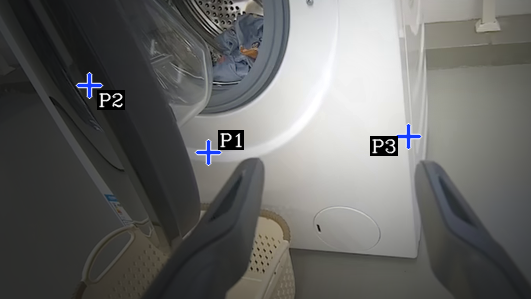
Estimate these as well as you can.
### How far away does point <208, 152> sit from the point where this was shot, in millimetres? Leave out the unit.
621

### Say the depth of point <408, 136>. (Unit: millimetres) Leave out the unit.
464

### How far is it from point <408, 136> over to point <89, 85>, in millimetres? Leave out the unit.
368

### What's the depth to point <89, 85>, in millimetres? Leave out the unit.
215

